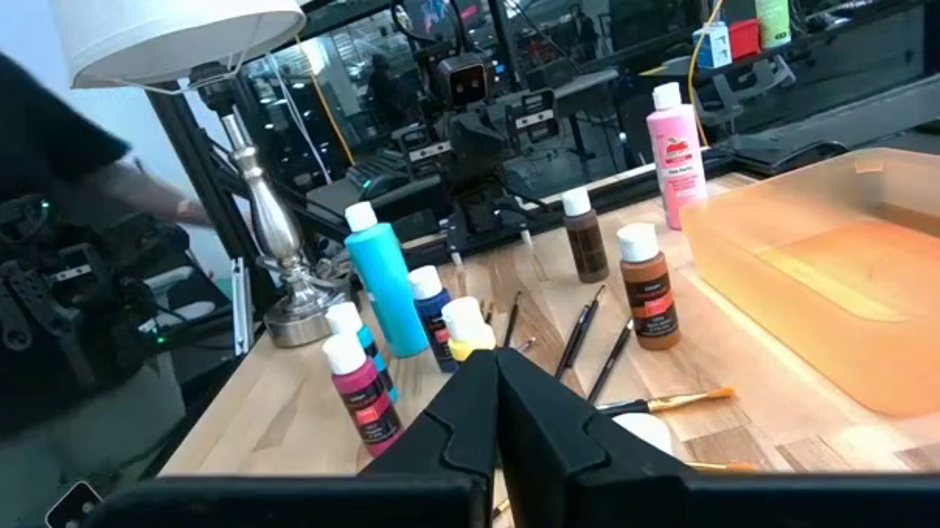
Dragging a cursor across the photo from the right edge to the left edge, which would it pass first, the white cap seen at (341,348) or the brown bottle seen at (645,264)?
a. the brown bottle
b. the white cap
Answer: a
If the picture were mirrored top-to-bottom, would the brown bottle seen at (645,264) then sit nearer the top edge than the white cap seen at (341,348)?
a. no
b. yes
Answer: a
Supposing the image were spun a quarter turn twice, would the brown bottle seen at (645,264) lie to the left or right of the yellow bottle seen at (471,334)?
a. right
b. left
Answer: b
